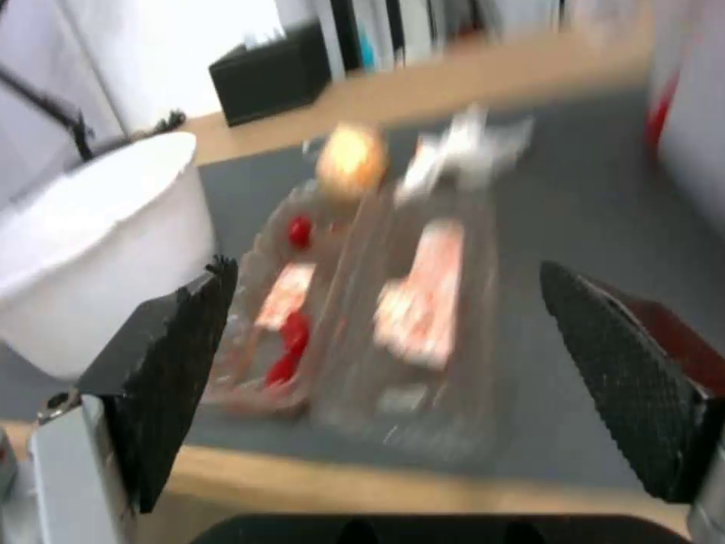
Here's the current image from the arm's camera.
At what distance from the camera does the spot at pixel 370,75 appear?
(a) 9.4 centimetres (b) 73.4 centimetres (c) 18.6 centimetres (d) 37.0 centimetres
(b) 73.4 centimetres
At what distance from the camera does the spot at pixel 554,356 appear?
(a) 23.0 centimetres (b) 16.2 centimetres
(a) 23.0 centimetres
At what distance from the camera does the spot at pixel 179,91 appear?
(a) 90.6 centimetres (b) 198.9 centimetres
(a) 90.6 centimetres
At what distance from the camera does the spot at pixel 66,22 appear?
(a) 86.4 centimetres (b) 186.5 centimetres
(a) 86.4 centimetres
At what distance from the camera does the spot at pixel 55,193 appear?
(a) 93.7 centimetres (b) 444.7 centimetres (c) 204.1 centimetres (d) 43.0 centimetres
(d) 43.0 centimetres
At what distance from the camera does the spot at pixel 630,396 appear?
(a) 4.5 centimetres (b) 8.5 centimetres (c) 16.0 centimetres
(b) 8.5 centimetres
